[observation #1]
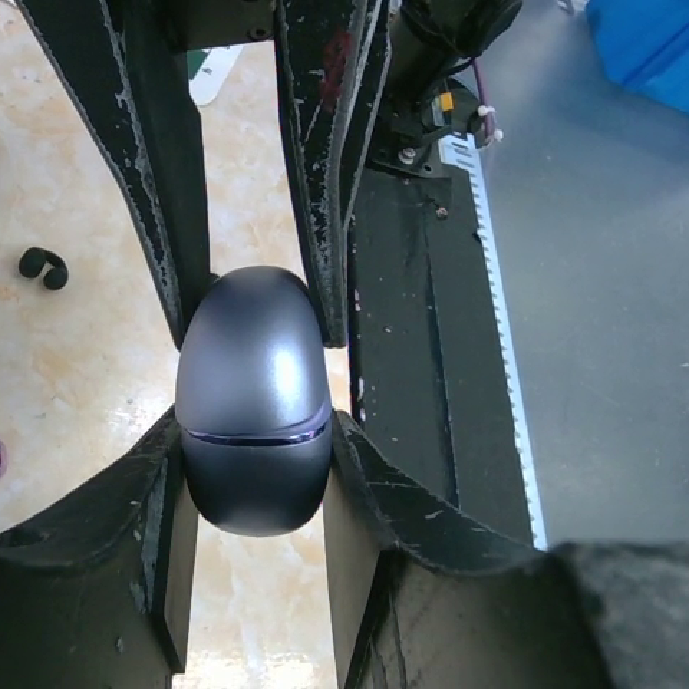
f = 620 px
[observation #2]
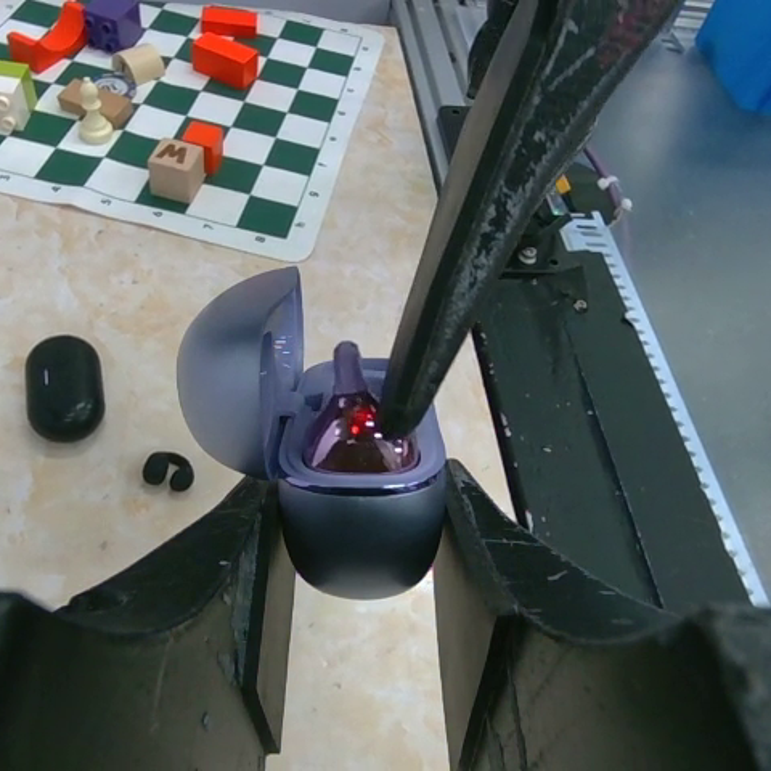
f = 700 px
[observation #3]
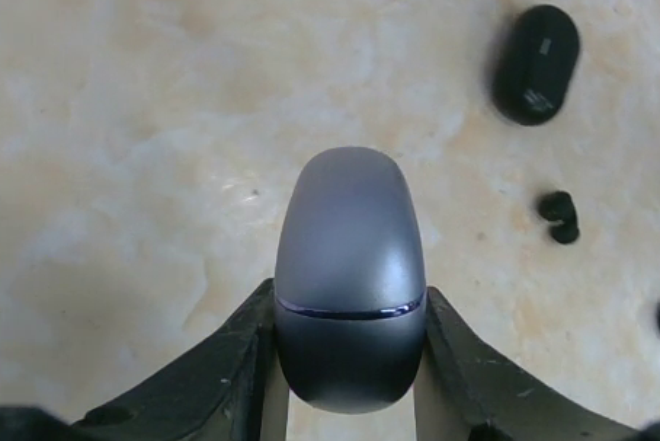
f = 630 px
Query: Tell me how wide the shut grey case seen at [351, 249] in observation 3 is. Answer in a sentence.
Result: The true width of the shut grey case seen at [351, 249] in observation 3 is 0.027m.
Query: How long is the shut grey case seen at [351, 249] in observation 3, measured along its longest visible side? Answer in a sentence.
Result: At full length, the shut grey case seen at [351, 249] in observation 3 measures close to 0.051m.
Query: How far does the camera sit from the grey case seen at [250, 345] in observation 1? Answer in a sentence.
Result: From the lens, the grey case seen at [250, 345] in observation 1 is about 0.111m away.
